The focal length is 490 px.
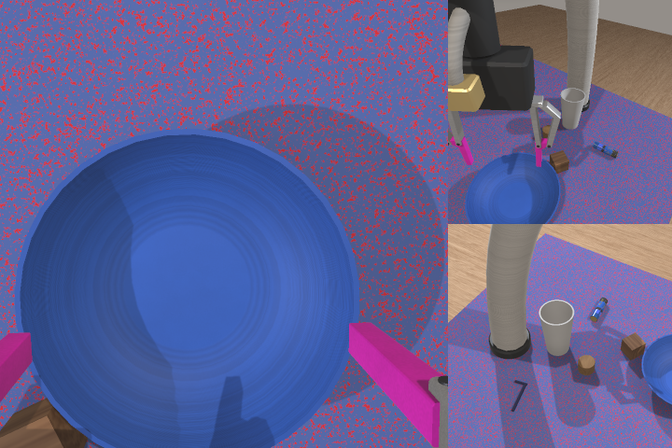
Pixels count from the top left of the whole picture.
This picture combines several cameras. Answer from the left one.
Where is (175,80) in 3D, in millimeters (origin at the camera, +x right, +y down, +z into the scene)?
(-29, -85, 294)

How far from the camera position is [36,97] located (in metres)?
0.288

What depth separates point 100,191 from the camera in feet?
0.891

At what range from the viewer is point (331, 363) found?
273mm

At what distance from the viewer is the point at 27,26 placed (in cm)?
28.5

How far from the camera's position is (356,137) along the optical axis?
304 mm

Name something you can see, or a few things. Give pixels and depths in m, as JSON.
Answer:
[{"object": "cube", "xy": [40, 430], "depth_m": 0.268}, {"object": "bowl", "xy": [187, 294], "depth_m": 0.299}]

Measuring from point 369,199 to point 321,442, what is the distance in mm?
155

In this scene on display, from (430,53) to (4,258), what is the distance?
0.932 feet

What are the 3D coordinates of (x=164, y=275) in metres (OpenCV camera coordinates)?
(-0.036, 0.031, 0.298)

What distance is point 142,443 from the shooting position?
0.889 feet

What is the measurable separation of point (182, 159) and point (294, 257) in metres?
0.086

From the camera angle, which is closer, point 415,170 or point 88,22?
point 88,22

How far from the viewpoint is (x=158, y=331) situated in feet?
0.984

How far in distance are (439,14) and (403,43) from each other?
0.087ft

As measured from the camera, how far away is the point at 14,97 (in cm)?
28.7
